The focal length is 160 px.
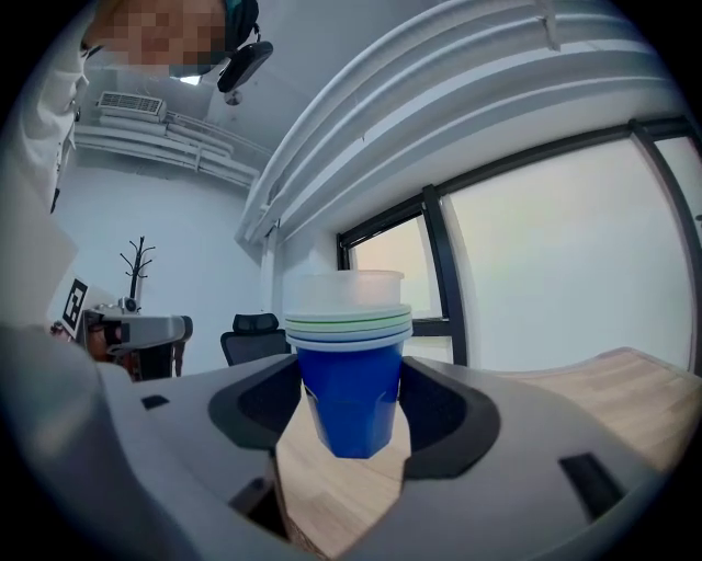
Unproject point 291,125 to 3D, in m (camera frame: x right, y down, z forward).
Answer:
(-0.766, -1.899, 1.628)

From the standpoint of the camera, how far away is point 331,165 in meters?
1.068

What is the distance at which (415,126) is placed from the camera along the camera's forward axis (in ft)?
2.477

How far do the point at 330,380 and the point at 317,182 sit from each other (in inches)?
56.57

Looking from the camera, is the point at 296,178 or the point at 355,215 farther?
the point at 355,215

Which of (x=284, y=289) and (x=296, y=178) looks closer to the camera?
(x=296, y=178)

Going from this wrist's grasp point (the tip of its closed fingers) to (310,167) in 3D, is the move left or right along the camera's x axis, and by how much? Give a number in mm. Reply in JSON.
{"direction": "left", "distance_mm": 268}

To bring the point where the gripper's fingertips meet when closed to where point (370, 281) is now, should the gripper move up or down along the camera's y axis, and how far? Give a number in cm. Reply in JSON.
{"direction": "up", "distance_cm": 5.0}

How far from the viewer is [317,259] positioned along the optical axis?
138.8 cm

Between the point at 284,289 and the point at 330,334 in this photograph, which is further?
the point at 284,289

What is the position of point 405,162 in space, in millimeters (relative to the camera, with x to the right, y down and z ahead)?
(318, -649, 838)

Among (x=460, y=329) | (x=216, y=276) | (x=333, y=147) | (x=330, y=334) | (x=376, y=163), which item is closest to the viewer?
(x=330, y=334)

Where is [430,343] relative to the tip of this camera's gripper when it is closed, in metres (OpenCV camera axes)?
(0.505, 0.388, 0.825)

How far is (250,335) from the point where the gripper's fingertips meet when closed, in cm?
127.8

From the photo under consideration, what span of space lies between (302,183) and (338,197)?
1.003 feet

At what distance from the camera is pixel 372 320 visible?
63mm

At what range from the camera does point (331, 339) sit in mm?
61

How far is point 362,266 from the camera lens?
4.738 feet

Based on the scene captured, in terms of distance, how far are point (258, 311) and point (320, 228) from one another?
53.15 inches

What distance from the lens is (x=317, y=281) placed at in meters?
0.069

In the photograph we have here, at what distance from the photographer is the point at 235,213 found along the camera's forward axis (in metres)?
1.908

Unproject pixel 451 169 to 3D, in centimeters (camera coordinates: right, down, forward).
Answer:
(61.0, -63.3, 81.6)

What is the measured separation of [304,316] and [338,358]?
0.022 meters

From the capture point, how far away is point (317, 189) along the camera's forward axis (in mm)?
1263

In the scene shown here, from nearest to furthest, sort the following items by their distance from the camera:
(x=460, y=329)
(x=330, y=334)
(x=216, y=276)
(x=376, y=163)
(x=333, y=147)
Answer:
1. (x=330, y=334)
2. (x=460, y=329)
3. (x=333, y=147)
4. (x=376, y=163)
5. (x=216, y=276)

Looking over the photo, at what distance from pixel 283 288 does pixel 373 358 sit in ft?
6.389

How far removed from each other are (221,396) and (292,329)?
4.3cm
